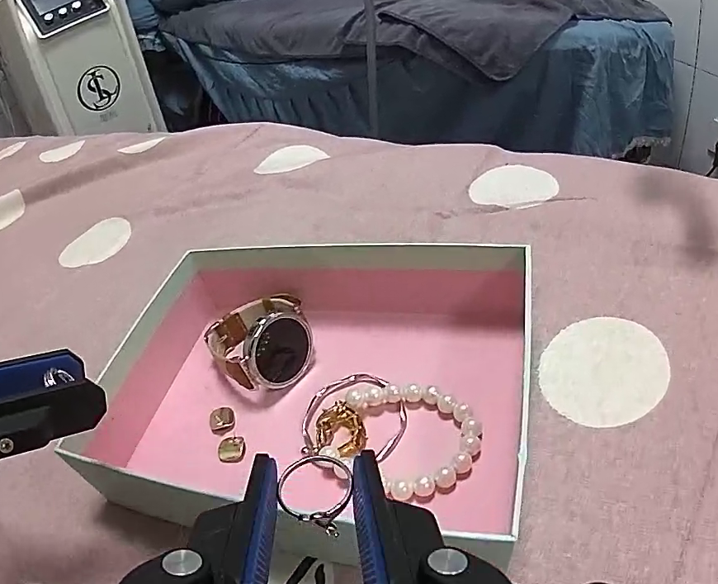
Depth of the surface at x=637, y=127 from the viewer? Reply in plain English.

Maybe 84.0 centimetres.

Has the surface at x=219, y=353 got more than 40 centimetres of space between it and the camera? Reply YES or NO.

NO

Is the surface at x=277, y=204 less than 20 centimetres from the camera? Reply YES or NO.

NO

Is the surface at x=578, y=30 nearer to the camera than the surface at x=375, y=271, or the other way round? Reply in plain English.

It's the surface at x=375, y=271.

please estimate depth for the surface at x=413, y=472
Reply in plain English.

21.1 centimetres from the camera.

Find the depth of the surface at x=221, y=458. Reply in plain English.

About 23.3 centimetres from the camera.

